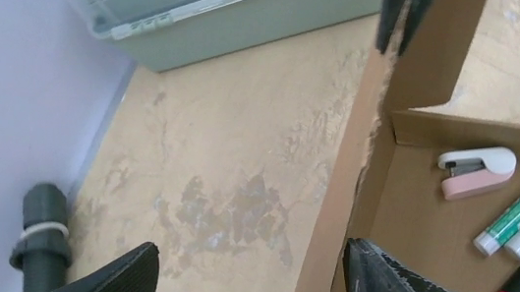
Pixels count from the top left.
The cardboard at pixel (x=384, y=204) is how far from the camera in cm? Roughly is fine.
43

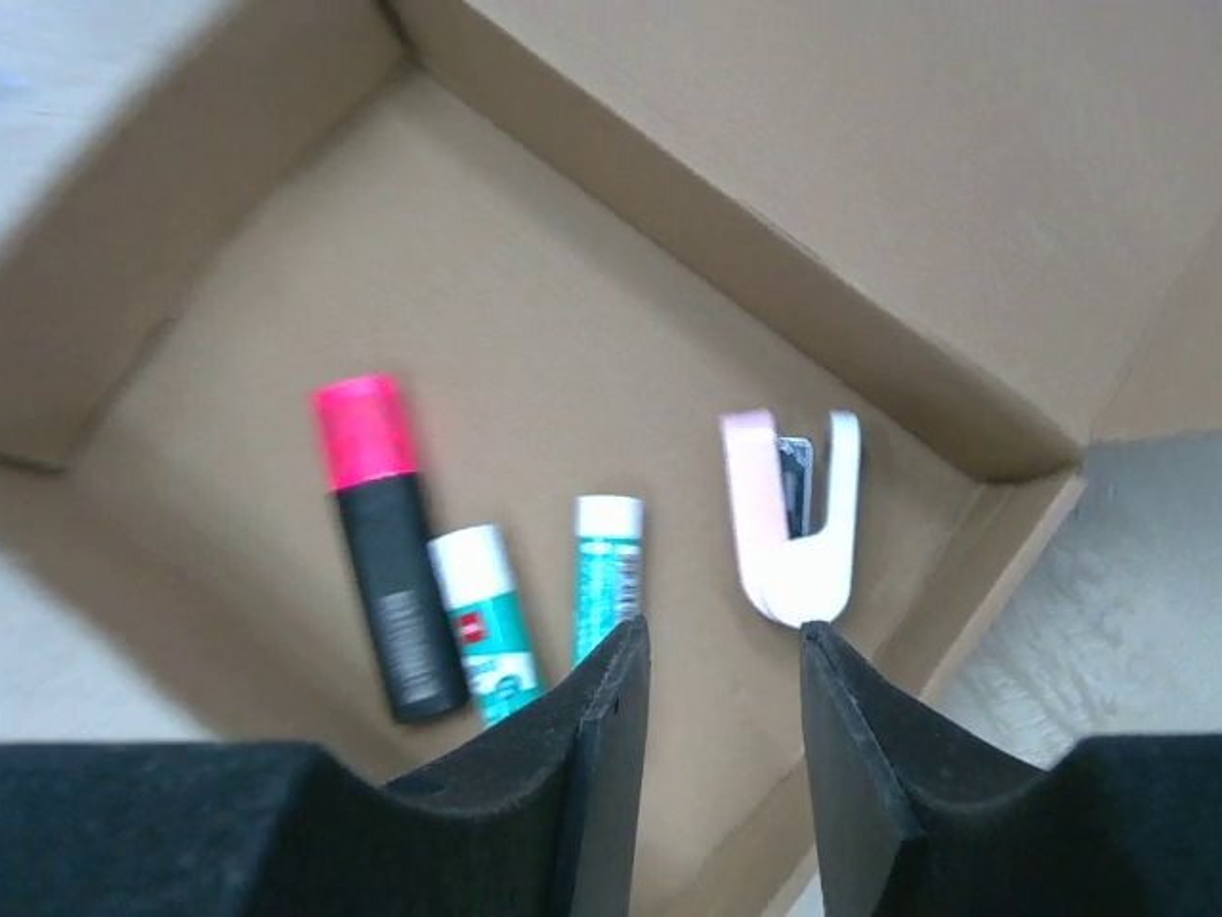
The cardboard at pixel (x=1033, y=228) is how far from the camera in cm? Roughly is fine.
23

